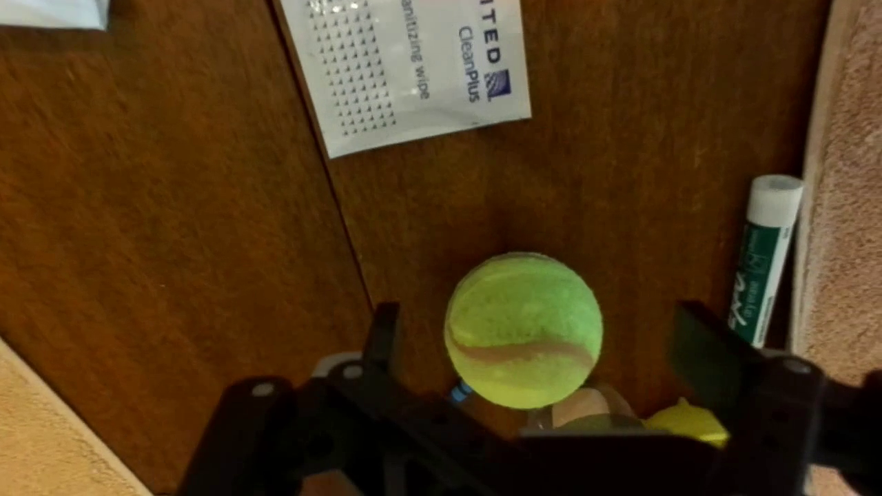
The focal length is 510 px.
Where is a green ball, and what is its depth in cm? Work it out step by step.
Location: (524, 331)
Edges: (467, 274), (579, 386)
Apparent size = sqrt((579 - 467)^2 + (386 - 274)^2) = 158 px
Real size ≈ 6.1 cm
Depth = focal length * real size / apparent size = 510 * 6.1 / 158 = 19.7 cm
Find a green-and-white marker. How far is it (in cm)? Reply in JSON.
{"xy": [761, 262], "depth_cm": 22.2}
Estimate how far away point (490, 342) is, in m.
0.187
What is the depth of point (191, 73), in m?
0.181
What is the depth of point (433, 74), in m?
0.186
